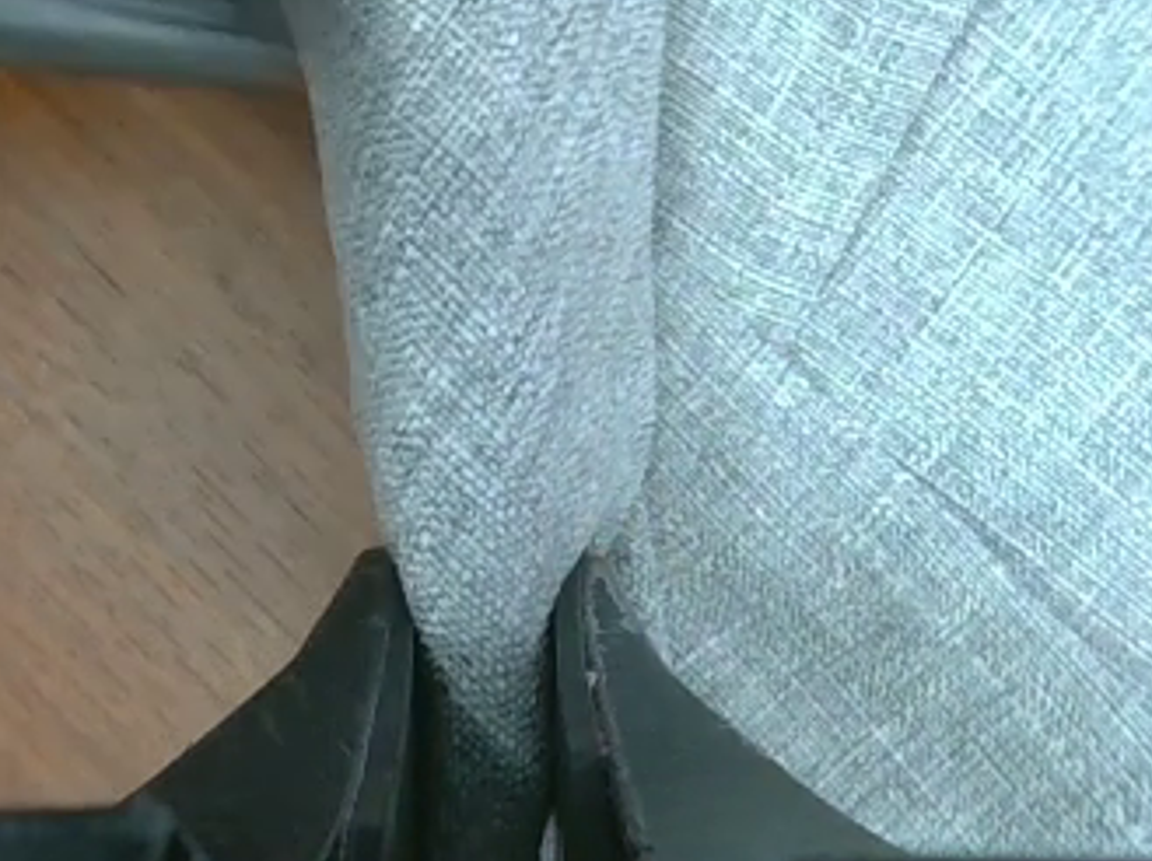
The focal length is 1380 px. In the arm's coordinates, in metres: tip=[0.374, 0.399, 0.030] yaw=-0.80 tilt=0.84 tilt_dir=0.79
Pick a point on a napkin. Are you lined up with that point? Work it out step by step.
Napkin: at (1038, 253)
Going straight down, the gripper lands at: (491, 583)
Gap right in the image: about 0.060 m
Gap up in the image: about 0.035 m
Image right, in the arm's axes = (cos(yaw), sin(yaw)) = (cos(-0.80), sin(-0.80)) = (0.697, -0.717)
Image up, in the arm's axes = (-sin(yaw), cos(yaw)) = (0.717, 0.697)
Move = gap right * image right + gap up * image up = 0.060 * (0.697, -0.717) + 0.035 * (0.717, 0.697) = (0.067, -0.019) m
Target = tip + move = (0.374, 0.399) + (0.067, -0.019) = (0.441, 0.380) m
Length of the move = sqrt(0.067^2 + (-0.019)^2) = 0.070 m
Lined up (within 0.02 m)? 0.070 >= 0.02, so no
